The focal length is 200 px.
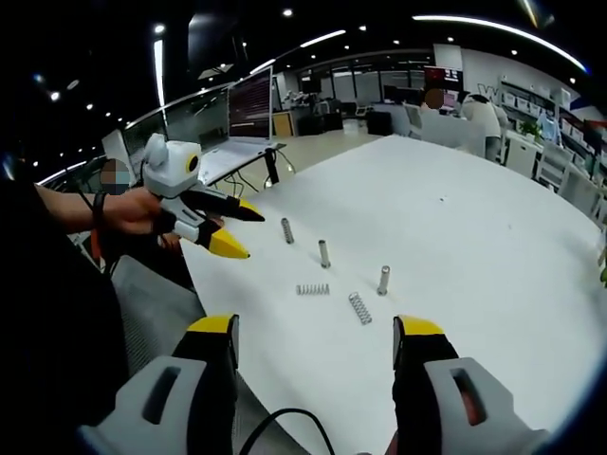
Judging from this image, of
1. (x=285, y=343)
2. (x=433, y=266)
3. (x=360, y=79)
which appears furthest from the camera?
(x=360, y=79)

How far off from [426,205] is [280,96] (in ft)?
19.552

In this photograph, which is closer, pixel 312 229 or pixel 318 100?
pixel 312 229

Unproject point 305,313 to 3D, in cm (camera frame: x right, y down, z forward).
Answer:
(-0.8, 12.4, 28.7)

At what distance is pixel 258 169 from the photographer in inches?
126.55

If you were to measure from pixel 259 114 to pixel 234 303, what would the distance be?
52.2 cm

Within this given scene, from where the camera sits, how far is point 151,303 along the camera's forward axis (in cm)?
22.1

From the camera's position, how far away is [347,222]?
0.447m

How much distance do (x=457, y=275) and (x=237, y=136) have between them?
798 millimetres

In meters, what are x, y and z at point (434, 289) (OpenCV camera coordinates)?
(0.199, 0.094, 0.271)

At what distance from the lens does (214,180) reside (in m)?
0.464

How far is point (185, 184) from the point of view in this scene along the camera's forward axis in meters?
0.228

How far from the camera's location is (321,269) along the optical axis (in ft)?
1.150

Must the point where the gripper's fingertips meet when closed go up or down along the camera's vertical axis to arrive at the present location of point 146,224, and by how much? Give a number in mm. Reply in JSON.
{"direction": "up", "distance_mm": 73}

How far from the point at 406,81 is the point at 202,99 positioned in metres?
5.716

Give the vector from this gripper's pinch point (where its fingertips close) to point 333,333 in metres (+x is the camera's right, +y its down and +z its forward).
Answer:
(0.027, 0.080, 0.128)

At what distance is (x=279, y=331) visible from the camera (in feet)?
0.881

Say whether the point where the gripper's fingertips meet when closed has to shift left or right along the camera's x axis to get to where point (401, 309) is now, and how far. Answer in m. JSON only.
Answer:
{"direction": "right", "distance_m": 0.130}

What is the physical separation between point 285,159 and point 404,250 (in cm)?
332.6

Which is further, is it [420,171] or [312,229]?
[420,171]

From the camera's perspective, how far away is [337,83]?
4.557 meters

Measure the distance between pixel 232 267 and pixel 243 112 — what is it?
53.5cm

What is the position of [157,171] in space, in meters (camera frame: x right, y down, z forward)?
(-0.187, -0.074, 0.184)

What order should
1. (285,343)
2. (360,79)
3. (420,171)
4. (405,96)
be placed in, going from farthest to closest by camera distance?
(360,79) → (405,96) → (420,171) → (285,343)

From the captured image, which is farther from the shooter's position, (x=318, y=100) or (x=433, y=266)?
(x=318, y=100)

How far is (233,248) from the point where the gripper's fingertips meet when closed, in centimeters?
13.7

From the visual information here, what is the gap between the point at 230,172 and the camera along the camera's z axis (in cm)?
48.7
